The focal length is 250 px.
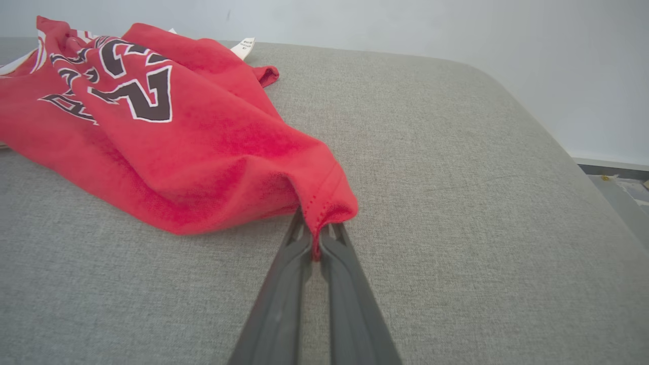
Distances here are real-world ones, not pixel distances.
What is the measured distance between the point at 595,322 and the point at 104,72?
0.395 m

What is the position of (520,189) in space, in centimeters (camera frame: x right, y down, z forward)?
(16.1, -1.0, 20.2)

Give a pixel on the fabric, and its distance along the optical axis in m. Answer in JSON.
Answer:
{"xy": [177, 151], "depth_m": 0.165}

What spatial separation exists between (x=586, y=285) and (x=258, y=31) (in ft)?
2.025

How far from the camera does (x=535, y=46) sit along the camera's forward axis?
496 mm

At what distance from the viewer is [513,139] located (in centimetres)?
25.1

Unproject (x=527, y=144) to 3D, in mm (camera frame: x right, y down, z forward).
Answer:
(207, -59, 249)

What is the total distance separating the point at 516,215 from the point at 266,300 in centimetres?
19.7

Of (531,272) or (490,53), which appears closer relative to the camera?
(531,272)

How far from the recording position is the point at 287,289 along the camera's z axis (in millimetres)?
69

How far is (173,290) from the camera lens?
135 mm

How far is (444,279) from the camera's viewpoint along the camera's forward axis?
14.8 cm

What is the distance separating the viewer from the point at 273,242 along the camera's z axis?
0.154m

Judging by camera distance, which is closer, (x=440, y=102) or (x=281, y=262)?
(x=281, y=262)

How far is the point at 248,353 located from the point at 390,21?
0.596 metres

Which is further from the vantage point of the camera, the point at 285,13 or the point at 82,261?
the point at 285,13

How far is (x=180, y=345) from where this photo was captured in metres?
0.121

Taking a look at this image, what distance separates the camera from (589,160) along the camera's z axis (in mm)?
682
